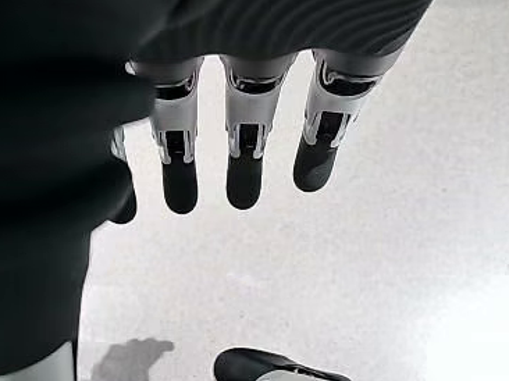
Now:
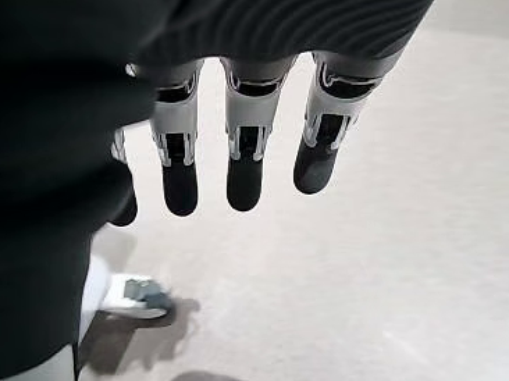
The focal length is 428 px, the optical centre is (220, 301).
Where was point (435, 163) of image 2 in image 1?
[219, 144]
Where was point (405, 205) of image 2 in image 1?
[205, 184]
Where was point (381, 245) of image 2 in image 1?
[196, 223]
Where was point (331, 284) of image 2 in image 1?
[164, 269]
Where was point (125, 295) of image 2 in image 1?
out of view
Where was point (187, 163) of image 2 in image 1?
on the gripper
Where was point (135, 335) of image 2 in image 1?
out of view
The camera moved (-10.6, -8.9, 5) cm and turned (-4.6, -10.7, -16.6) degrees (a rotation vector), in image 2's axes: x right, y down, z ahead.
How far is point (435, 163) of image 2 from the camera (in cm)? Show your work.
Match in image 1: (219, 144)
Lens distortion: small
Corrected for the turn = (219, 144) rotated by (4.6, 10.7, 16.6) degrees = (353, 118)
Disparity in x = 353 - 435 = -82 px
Pixels from centre = 353 - 220 = 133 px
Depth = (focal length · move right - pixels from centre · move ahead) / disparity = (428 · (-10.6) - 133 · 5) / (-82) = (-4536.8 - 665) / (-82) = -5201.8 / (-82) = 63.4 cm
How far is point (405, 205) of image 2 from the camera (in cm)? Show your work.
Match in image 1: (205, 184)
Lens distortion: small
Corrected for the turn = (205, 184) rotated by (4.6, 10.7, 16.6) degrees = (326, 156)
Disparity in x = 326 - 405 = -79 px
Pixels from centre = 326 - 220 = 106 px
Depth = (focal length · move right - pixels from centre · move ahead) / disparity = (428 · (-10.6) - 106 · 5) / (-79) = (-4536.8 - 530) / (-79) = -5066.8 / (-79) = 64.1 cm
